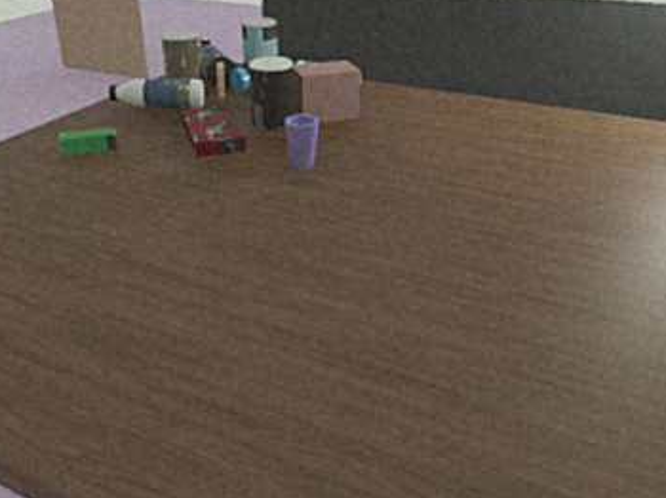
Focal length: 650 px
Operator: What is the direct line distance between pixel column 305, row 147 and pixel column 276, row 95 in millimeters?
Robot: 170 mm
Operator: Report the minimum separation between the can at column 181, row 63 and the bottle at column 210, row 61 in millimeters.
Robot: 25 mm
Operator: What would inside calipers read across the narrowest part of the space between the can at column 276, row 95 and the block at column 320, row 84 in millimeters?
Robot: 12 mm
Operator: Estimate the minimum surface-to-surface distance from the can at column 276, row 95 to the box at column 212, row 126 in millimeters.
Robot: 35 mm
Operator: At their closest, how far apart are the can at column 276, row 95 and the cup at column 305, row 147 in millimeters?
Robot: 123 mm
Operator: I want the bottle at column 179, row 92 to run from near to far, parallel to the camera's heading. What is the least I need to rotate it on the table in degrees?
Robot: 88°
